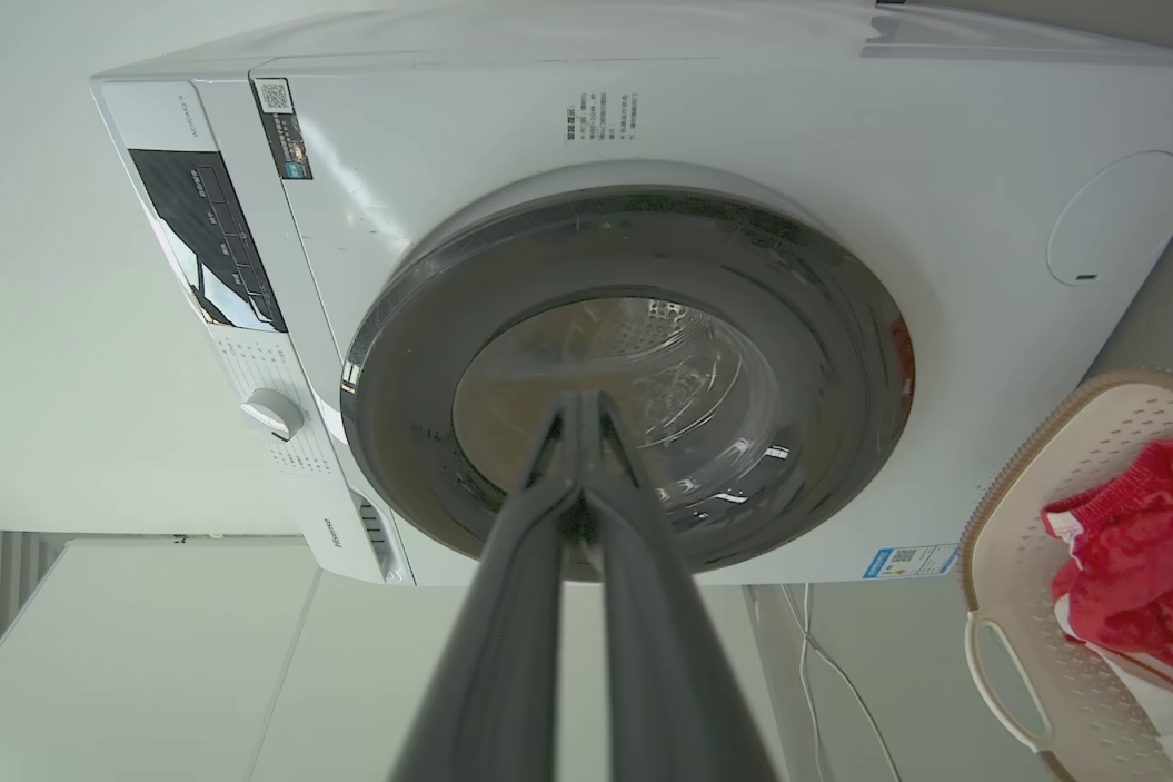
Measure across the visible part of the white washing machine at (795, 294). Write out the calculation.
True size ≈ 80.8 cm
Opposite edges: (187, 294), (1134, 294)
Apparent size = 1134 - 187 = 947 px
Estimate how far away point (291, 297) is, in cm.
45.2
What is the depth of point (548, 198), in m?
0.334
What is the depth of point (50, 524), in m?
1.557
